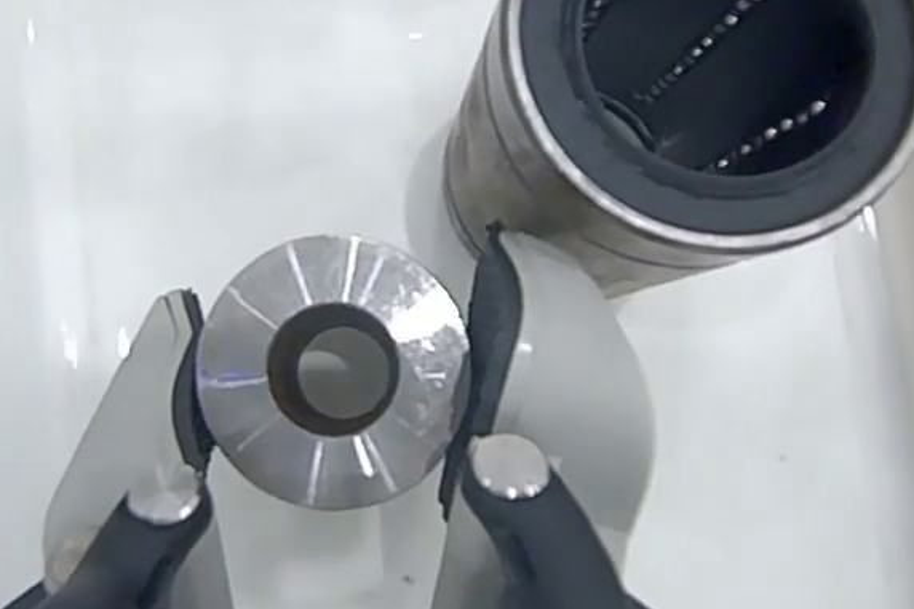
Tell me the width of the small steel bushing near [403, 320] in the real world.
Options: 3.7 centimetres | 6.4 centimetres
3.7 centimetres
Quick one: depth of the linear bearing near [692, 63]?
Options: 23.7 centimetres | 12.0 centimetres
12.0 centimetres
